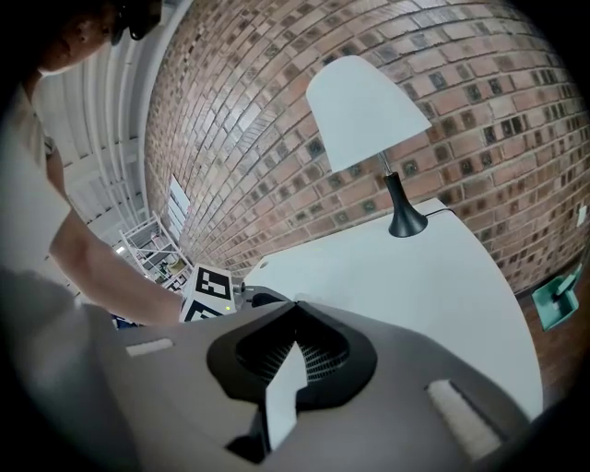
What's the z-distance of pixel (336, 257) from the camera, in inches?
14.7 in.
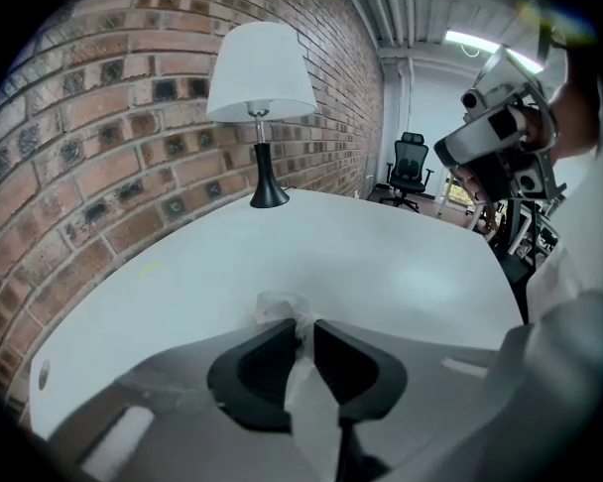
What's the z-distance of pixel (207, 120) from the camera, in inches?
9.8 in.
